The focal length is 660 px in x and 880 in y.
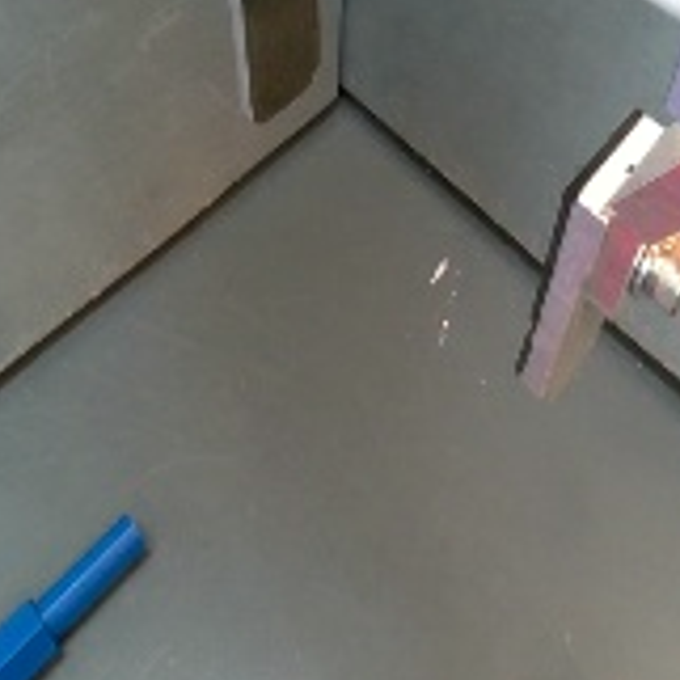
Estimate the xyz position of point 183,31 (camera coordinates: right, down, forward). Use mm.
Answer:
(-87, -130, 372)

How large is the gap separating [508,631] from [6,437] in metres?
0.25

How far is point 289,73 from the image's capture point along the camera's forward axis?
134mm

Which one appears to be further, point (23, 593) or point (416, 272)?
point (416, 272)

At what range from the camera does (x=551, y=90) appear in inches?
13.98

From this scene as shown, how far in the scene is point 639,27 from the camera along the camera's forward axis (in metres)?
0.33

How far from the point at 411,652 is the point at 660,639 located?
0.10 metres

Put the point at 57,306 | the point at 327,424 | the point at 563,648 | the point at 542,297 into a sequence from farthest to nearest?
the point at 57,306 → the point at 327,424 → the point at 563,648 → the point at 542,297

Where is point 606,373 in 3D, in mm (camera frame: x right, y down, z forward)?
(136, 13, 334)

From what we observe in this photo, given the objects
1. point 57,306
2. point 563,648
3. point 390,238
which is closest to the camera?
point 563,648

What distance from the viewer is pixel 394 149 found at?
0.41 metres

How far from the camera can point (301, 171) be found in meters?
0.41

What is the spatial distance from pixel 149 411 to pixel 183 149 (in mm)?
117

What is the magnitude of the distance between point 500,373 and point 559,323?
0.703 ft

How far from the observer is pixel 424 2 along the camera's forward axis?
395 mm

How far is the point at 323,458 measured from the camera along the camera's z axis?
0.32 meters

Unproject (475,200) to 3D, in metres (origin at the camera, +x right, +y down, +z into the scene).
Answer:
(0.079, -0.061, 0.384)

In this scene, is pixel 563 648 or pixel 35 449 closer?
pixel 563 648

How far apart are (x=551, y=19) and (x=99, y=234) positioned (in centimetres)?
25.8

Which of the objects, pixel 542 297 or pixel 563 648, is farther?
pixel 563 648

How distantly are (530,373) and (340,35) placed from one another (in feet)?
1.08

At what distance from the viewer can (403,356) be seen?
343mm

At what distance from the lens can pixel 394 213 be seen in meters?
0.39
